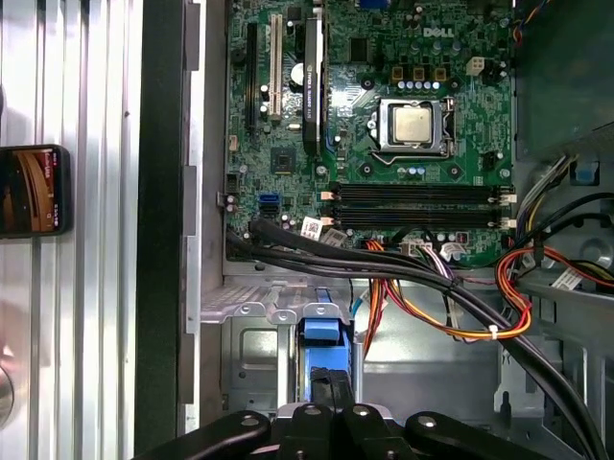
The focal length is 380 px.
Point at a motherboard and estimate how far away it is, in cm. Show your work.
Pixel: (369, 105)
Endpoints: (227, 132), (510, 132)
Apparent size = 510 - 227 = 283 px
Real size ~ 24.4 cm
Distance from the camera = focal length * real size / apparent size = 380 * 24.4 / 283 = 32.8 cm
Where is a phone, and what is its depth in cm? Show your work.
Pixel: (35, 172)
Endpoints: (35, 146), (35, 235)
Apparent size = 235 - 146 = 89 px
Real size ~ 7.8 cm
Distance from the camera = focal length * real size / apparent size = 380 * 7.8 / 89 = 33.3 cm
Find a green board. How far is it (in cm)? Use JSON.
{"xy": [397, 45], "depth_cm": 32.6}
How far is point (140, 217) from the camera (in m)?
0.17
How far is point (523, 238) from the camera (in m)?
0.31
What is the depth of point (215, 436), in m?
0.10
